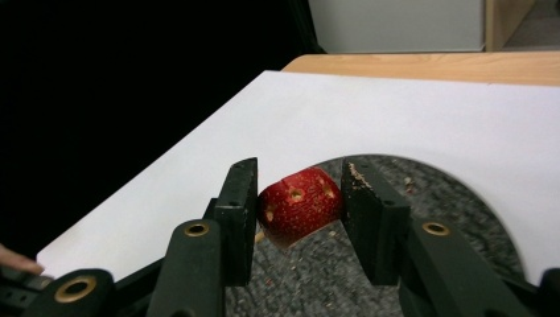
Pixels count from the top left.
[request] Tell me how far into the scene the spot at pixel x=348, y=131 sits, measured from the camera. No need to be exact. Reply in plain English.
[reply] Along the camera's viewing axis, the spot at pixel x=348, y=131 is 34 cm out.
[request] What depth does the camera see the spot at pixel x=445, y=79 at? No need to be exact. Reply in plain English.
[reply] The z-distance from the camera to the spot at pixel x=445, y=79 is 35 cm.
[request] Depth of the spot at pixel x=415, y=120 from the viewer? No need to be exact. Reply in plain English.
[reply] The distance from the camera to the spot at pixel x=415, y=120 is 31 cm.
[request] Pick the farther one: the spot at pixel x=374, y=83 or the spot at pixel x=385, y=29. Reply in plain English.
[reply] Out of the spot at pixel x=374, y=83 and the spot at pixel x=385, y=29, the one further from the camera is the spot at pixel x=385, y=29.
[request] The spot at pixel x=309, y=107 closer than 94 cm to the lens? Yes or no?
[reply] Yes
[request] Estimate the distance between the camera and the spot at pixel x=105, y=251. No need to be exact. Reply in plain English.
[reply] In this image, the depth of the spot at pixel x=105, y=251 is roughly 38 cm.
